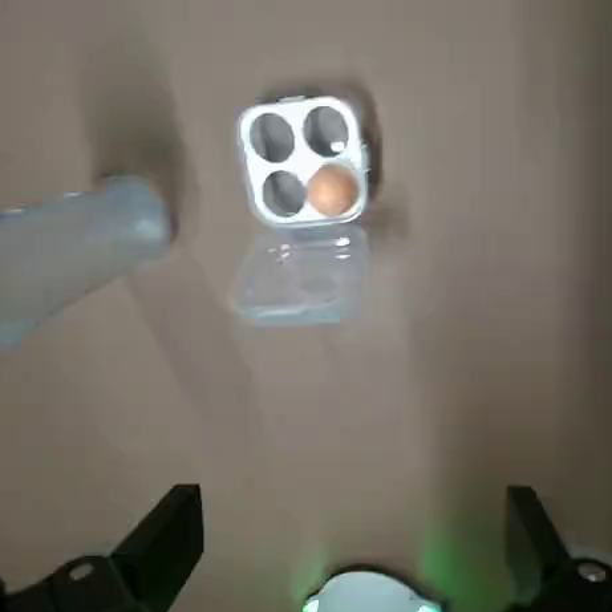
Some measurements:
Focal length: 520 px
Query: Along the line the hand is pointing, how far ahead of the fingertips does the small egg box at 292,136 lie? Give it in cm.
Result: About 29.9 centimetres along the axis.
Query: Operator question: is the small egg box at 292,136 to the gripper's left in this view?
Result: yes
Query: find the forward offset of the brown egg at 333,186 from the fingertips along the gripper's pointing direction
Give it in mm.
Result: The brown egg at 333,186: 276 millimetres.
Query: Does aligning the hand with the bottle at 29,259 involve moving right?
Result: no
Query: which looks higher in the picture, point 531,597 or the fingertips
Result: The fingertips are higher in the picture.
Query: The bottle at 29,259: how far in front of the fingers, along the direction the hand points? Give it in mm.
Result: Around 207 millimetres forward.
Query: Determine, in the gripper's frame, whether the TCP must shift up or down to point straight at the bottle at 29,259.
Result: Move up.
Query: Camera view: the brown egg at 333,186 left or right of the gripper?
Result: Left, no doubt.
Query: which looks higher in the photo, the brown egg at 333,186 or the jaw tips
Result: In the photo, the brown egg at 333,186 appears higher than the jaw tips.
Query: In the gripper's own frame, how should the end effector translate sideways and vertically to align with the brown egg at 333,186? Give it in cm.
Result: It's 3.7 centimetres left and 12.9 centimetres up.
